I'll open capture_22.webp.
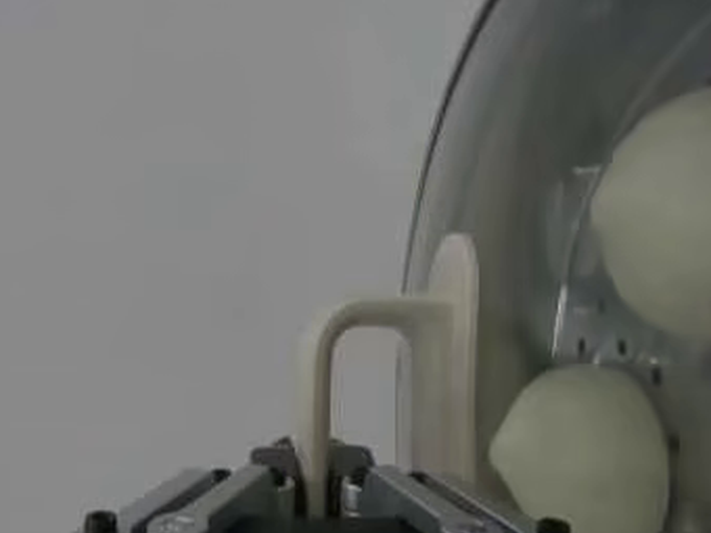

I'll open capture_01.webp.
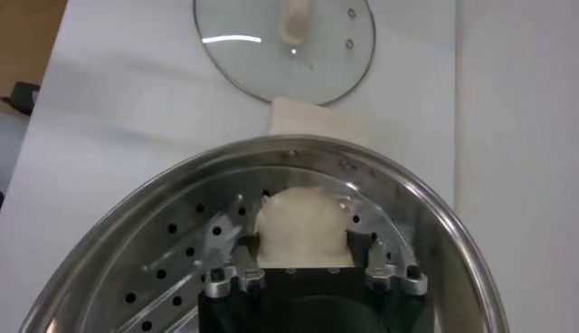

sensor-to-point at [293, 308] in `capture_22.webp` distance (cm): 48.2
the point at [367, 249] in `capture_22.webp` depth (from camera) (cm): 49.4
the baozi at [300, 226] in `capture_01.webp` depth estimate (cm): 22.8
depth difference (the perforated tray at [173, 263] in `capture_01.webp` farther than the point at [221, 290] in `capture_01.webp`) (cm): 8.8
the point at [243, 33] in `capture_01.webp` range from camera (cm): 43.1
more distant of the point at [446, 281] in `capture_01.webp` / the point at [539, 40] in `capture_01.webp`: point at [539, 40] in `capture_01.webp`
